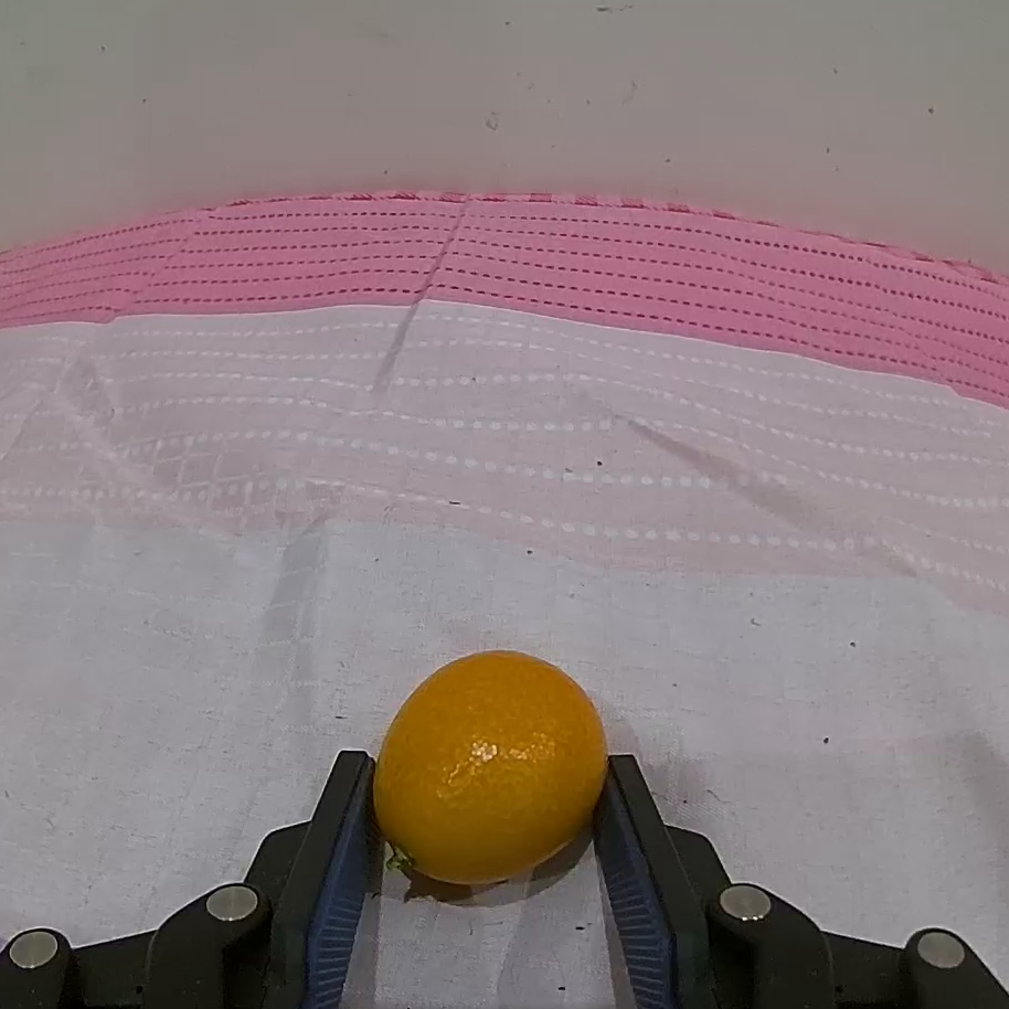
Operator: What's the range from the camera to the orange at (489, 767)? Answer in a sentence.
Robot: It's 0.095 m away.
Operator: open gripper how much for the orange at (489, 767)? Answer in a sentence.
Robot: I'd put it at 0.037 m.
